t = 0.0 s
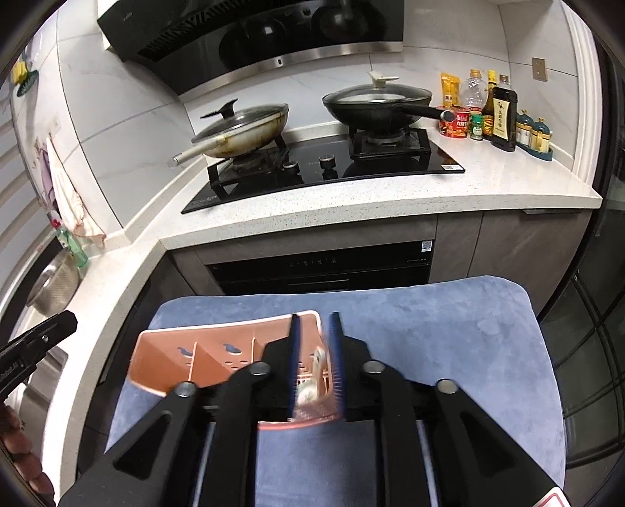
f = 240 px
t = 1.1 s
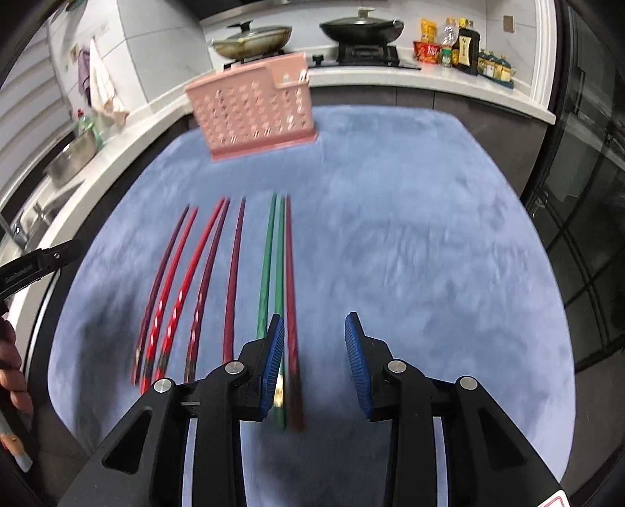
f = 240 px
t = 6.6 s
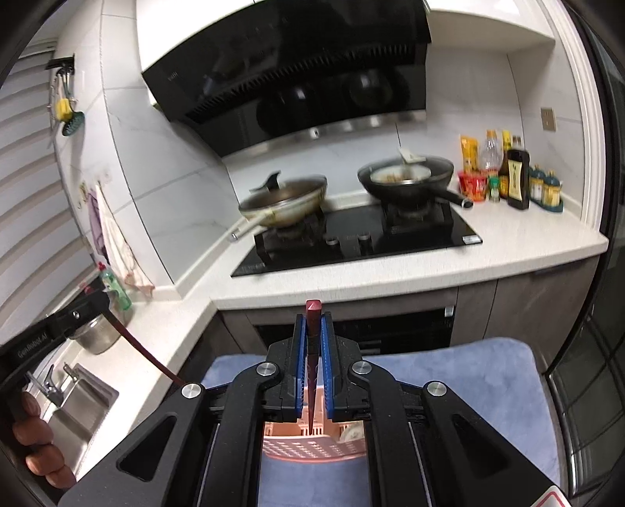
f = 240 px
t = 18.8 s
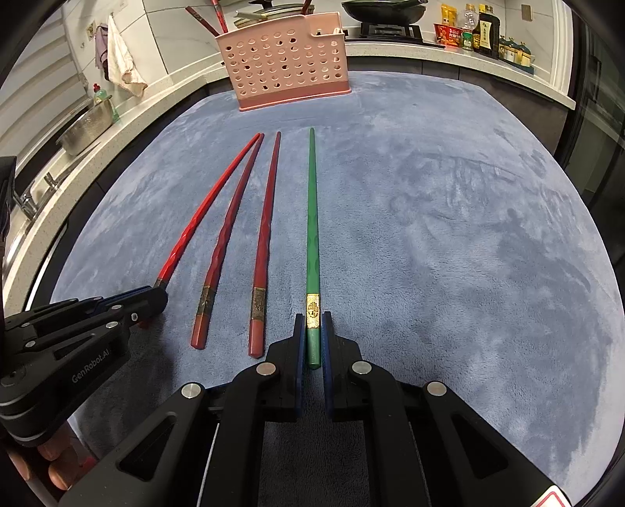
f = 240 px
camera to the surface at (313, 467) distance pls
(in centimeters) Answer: The camera is 8.4 cm from the surface at (313, 467).
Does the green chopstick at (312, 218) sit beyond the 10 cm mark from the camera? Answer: Yes.
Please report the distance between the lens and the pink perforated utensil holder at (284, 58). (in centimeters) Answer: Depth: 25.7 cm.
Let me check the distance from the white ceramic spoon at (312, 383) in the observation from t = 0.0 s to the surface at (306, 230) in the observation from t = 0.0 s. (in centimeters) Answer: 37.6 cm
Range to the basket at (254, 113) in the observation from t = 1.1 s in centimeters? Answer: Roughly 30.6 cm.
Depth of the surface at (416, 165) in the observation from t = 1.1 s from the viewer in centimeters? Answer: The surface at (416, 165) in the observation from t = 1.1 s sits about 29.3 cm away.
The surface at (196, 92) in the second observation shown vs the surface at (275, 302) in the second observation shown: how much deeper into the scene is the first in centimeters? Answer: That's about 5.7 cm.
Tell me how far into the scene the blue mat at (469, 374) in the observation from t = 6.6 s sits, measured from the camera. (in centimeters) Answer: Close to 32.4 cm.
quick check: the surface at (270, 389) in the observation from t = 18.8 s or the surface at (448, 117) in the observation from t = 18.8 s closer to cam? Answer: The surface at (270, 389) in the observation from t = 18.8 s is nearer the lens.
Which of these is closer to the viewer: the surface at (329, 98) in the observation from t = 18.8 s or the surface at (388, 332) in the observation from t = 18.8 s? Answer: Pretty sure it's the surface at (388, 332) in the observation from t = 18.8 s.
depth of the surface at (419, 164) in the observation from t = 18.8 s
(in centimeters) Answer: It's roughly 18.6 cm from the lens.
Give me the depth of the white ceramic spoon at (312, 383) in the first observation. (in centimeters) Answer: I'd estimate 17.8 cm.
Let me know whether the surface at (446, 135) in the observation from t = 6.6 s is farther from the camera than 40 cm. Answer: Yes.
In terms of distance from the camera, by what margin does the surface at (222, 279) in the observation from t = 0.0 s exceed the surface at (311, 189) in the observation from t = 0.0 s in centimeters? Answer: The surface at (222, 279) in the observation from t = 0.0 s is 13.0 cm farther back.
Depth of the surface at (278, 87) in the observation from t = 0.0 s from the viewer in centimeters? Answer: I'd estimate 75.7 cm.
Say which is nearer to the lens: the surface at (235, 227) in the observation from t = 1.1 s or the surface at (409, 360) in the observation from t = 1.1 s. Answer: The surface at (409, 360) in the observation from t = 1.1 s, I think.
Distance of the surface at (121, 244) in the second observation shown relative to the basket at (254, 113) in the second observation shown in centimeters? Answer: About 28.6 cm apart.
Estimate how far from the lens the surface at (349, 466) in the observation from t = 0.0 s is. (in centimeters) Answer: Around 19.1 cm.
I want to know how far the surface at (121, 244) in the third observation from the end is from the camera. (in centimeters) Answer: The surface at (121, 244) in the third observation from the end sits about 28.5 cm away.
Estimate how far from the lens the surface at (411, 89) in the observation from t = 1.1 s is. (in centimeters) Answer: Roughly 53.1 cm.
